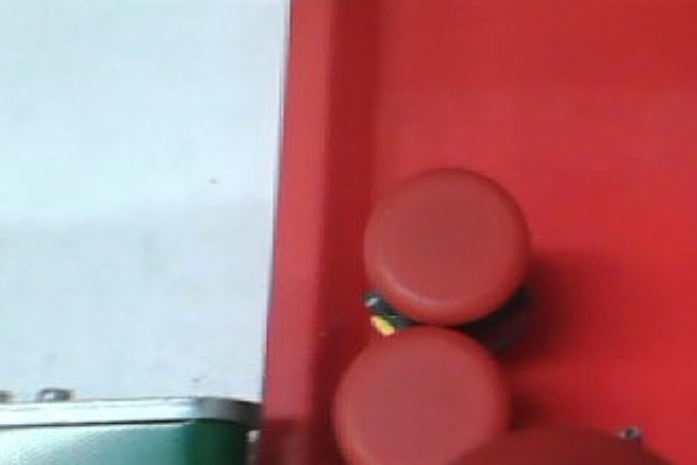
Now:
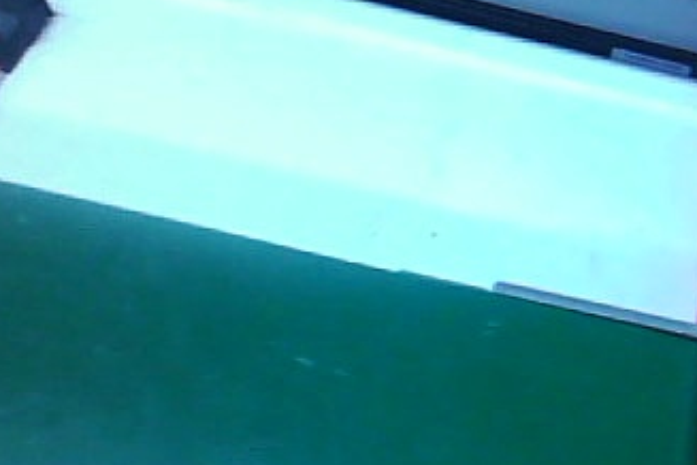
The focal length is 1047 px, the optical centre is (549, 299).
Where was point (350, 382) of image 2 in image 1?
out of view
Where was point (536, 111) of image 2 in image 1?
[42, 35]
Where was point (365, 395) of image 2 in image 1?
out of view
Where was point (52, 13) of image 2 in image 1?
out of view
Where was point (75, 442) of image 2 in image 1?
out of view
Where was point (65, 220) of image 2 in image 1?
out of view
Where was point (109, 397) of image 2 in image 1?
out of view
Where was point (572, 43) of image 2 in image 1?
out of view
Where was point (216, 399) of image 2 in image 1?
out of view
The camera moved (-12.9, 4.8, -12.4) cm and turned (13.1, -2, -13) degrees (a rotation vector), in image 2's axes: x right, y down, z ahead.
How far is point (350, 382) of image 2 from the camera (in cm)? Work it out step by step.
Same point in image 1: out of view, so can't triangulate
Estimated depth ≈ 33.0 cm
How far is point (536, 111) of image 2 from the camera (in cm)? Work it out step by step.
Same point in image 1: (42, 35)
Lens distortion: small
Corrected for the turn = (42, 35) rotated by (-13.1, 2, 13) degrees = (148, 184)
Disparity in x = 148 − 536 = -388 px
Pixels from centre = 148 − 549 = -401 px
Depth = (focal length × move right − pixels from centre × move ahead) / disparity = (1047 × (-12.9) − (-401) × (-12.4)) / (-388) = (-13506.3 − 4972.4) / (-388) = -18478.7 / (-388) = 47.6 cm
